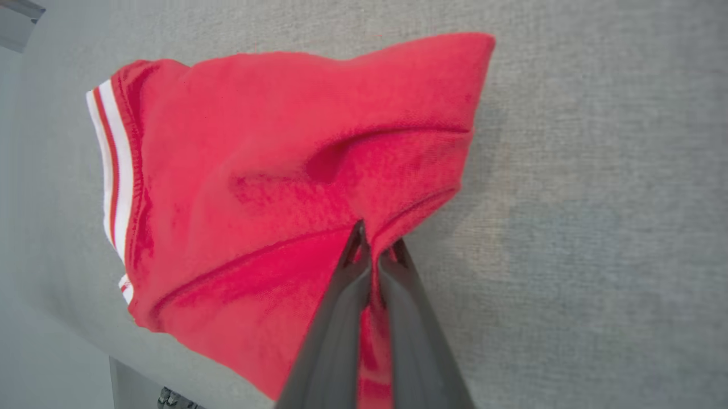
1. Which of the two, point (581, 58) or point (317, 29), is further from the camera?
point (317, 29)
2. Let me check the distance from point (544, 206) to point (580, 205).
13 millimetres
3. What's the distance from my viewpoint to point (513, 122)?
119 millimetres
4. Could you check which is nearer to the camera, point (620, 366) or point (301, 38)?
point (620, 366)
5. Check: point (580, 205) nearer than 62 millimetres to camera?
no
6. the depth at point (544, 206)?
115 millimetres
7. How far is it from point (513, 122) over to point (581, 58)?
36 millimetres
